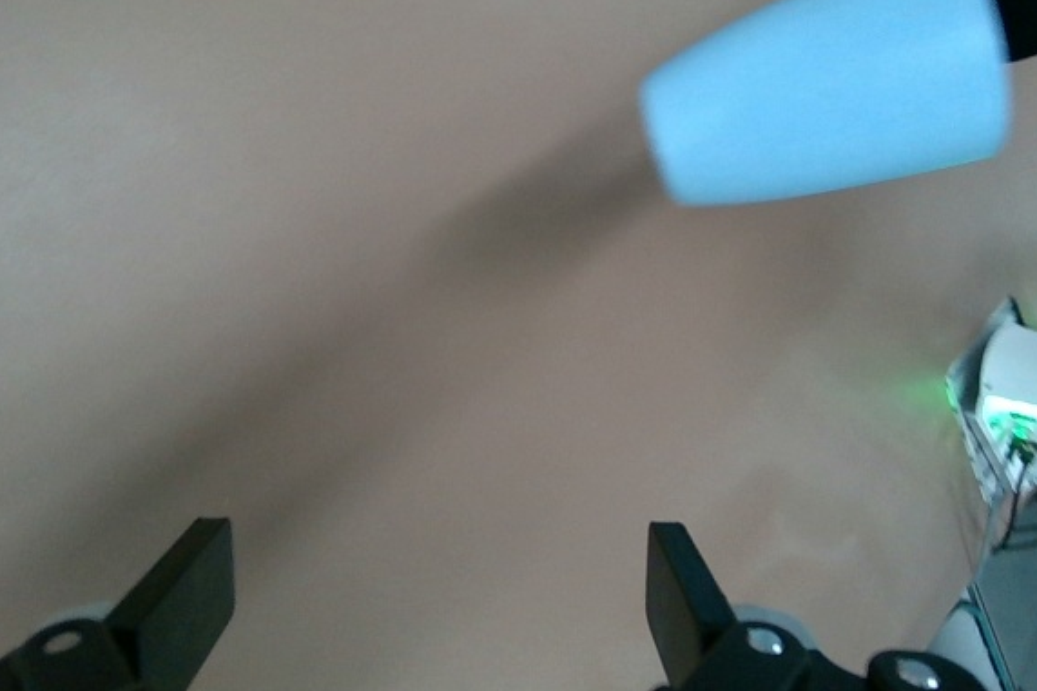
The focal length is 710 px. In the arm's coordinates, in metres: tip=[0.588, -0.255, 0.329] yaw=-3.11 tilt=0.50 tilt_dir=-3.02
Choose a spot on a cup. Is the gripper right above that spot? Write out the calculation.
Cup: at (827, 68)
Where the gripper would land: (231, 348)
Error right in the picture ≈ 0.194 m
Error up in the picture ≈ 0.135 m
Picture right, in the arm's axes = (cos(yaw), sin(yaw)) = (cos(-3.11), sin(-3.11)) = (-1.000, -0.032)
Picture up, in the arm's axes = (-sin(yaw), cos(yaw)) = (0.032, -1.000)
Move = error right * picture right + error up * picture up = 0.194 * (-1.000, -0.032) + 0.135 * (0.032, -1.000) = (-0.190, -0.141) m
Target = tip + move = (0.588, -0.255) + (-0.190, -0.141) = (0.398, -0.396) m
Distance to move = sqrt((-0.190)^2 + (-0.141)^2) = 0.237 m
Lined up (within 0.02 m)? 0.237 >= 0.02, so no
